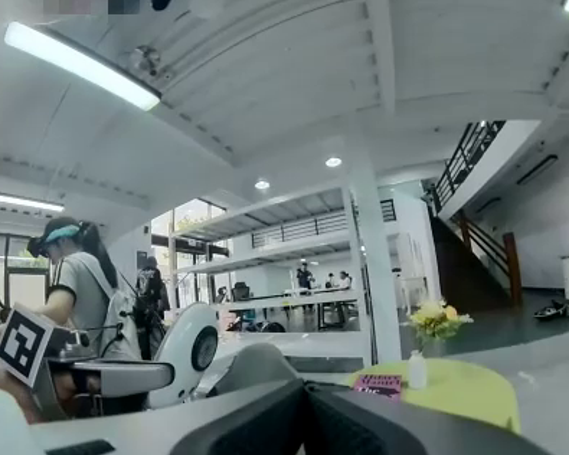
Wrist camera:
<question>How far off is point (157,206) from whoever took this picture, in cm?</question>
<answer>368.9</answer>
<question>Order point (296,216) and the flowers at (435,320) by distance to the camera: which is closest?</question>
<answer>flowers at (435,320)</answer>
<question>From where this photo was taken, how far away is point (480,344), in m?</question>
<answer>1.508</answer>
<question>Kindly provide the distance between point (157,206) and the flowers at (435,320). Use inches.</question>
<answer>166.3</answer>
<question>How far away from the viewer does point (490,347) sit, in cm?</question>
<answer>136.3</answer>
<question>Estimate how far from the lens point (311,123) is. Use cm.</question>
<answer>251.7</answer>
